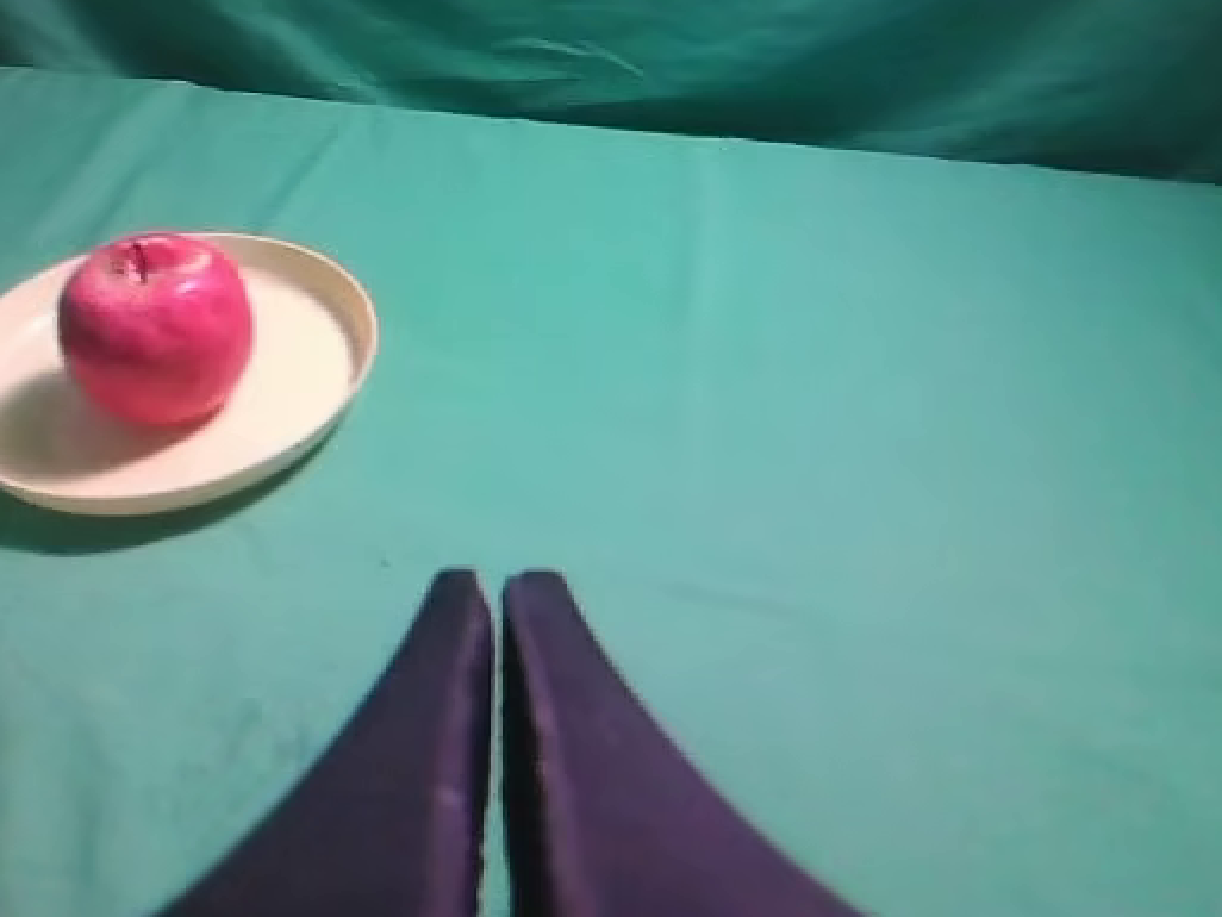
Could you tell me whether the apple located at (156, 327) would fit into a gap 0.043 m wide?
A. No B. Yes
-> A
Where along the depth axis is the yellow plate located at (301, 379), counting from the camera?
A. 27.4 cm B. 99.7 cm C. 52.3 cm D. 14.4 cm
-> C
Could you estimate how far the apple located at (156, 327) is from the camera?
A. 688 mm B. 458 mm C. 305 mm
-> B
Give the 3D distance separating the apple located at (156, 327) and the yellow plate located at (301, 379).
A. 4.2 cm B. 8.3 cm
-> B
